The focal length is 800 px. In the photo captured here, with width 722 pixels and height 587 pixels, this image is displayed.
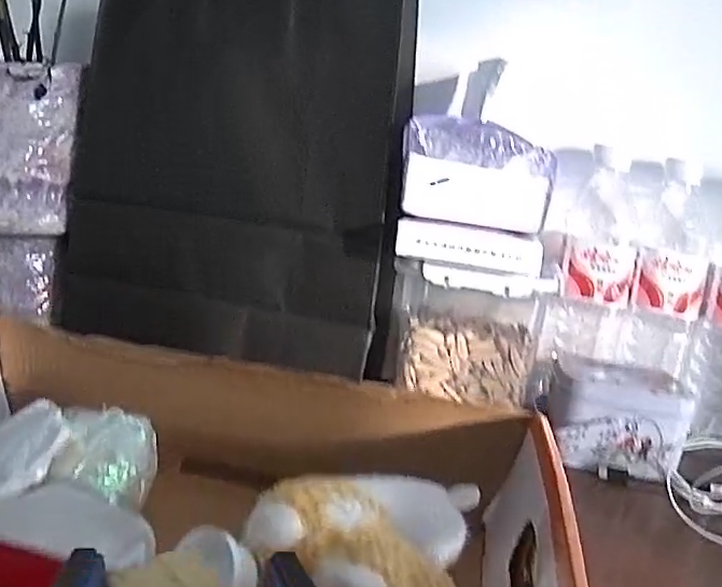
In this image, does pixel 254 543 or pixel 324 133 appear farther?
pixel 324 133

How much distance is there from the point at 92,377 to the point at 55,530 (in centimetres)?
17.5

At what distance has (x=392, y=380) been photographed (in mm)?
609

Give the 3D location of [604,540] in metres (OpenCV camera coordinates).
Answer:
(0.149, 0.140, 0.447)

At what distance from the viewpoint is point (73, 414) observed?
35.3 cm

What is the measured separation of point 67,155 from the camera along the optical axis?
2.072 feet

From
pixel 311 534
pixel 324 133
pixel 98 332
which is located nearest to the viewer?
pixel 311 534

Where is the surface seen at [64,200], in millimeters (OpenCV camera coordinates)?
(-245, -81, 637)

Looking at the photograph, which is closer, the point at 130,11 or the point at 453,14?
the point at 130,11

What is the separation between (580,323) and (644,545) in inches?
8.68

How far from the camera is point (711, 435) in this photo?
609mm

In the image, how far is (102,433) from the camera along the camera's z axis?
13.56 inches

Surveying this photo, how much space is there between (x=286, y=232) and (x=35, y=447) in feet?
1.016

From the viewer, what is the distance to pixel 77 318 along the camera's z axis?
640 mm

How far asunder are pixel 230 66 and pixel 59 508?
39.8 centimetres

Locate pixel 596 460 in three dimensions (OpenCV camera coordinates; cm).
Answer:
(17.2, 11.4, 55.0)

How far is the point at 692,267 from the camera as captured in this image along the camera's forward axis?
611 millimetres

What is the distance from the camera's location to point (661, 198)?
62.9 centimetres

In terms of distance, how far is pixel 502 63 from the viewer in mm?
536

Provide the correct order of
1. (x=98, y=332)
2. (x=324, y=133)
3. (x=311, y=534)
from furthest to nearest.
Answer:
(x=98, y=332)
(x=324, y=133)
(x=311, y=534)

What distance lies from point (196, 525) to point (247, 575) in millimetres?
110

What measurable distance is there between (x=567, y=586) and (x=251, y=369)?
23.2 cm
